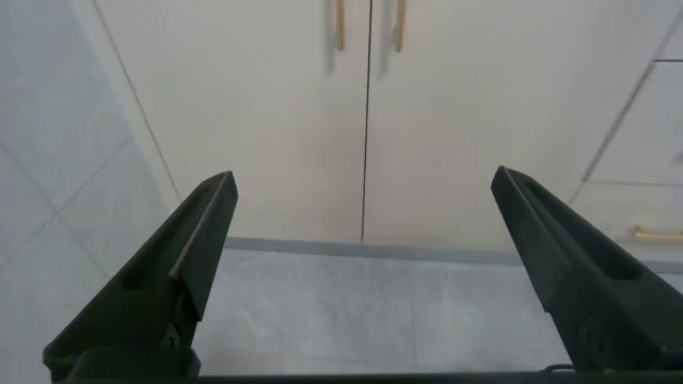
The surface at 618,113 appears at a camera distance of 49.7 centimetres.
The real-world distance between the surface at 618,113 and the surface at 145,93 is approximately 71.8 centimetres.
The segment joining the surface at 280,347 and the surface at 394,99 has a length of 53.1 centimetres.
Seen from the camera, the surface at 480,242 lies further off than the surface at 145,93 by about 17.0 centimetres.
